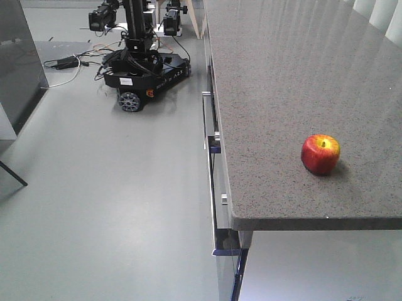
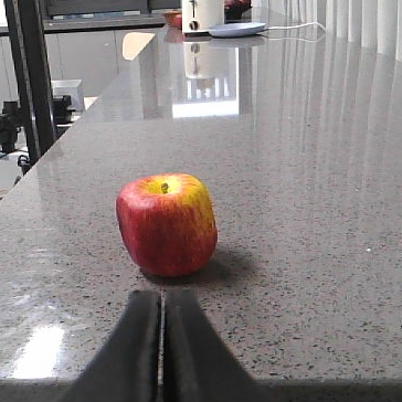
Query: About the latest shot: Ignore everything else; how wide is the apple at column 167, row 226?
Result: 65 mm.
